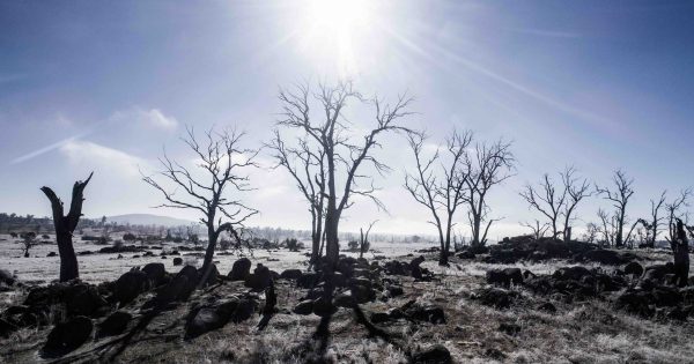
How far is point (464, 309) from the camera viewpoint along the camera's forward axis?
13.2 m

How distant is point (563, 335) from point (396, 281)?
384 inches

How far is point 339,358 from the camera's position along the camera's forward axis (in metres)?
9.02

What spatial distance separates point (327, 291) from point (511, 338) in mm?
6973

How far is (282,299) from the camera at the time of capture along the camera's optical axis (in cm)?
1519

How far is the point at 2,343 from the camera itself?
1059 cm

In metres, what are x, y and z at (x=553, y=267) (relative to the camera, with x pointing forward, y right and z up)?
(27.14, 13.28, -5.51)

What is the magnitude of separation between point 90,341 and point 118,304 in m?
3.88

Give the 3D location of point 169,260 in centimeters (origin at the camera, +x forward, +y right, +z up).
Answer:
(3731, -1571, -696)

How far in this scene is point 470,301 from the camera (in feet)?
47.4

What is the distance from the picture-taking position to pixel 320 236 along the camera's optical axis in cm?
3556

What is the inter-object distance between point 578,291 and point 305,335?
10189 millimetres

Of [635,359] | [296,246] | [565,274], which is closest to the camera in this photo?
[635,359]

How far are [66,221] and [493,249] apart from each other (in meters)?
32.1

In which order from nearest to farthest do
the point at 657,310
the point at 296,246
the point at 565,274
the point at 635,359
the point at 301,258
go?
1. the point at 635,359
2. the point at 657,310
3. the point at 565,274
4. the point at 301,258
5. the point at 296,246

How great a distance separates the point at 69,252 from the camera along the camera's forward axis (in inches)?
755

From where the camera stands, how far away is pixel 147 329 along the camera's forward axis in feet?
37.7

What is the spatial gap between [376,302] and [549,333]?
227 inches

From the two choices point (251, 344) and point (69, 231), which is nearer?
point (251, 344)

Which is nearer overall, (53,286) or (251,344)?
(251,344)

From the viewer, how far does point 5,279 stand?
19219 millimetres

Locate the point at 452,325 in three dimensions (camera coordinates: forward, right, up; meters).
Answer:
(11.31, 2.84, -3.85)

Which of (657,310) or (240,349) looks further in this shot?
(657,310)
